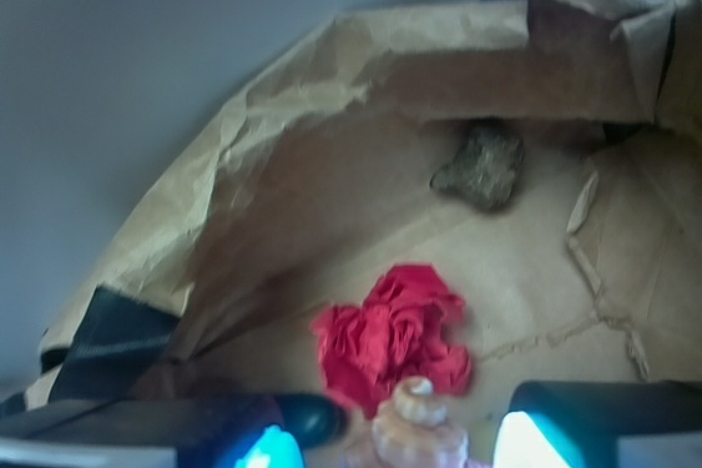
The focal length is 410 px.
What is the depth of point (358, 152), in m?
0.172
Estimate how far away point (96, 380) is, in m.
0.116
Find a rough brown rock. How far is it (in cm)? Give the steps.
Pixel: (480, 165)
Edge pixels: (463, 200), (512, 129)
Apparent size = √((512 - 463)² + (200 - 129)²) = 86 px
Physical size ≈ 3.6 cm
Depth = focal length · physical size / apparent size = 410 · 3.6 / 86 = 17.2 cm
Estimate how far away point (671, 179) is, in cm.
17.6
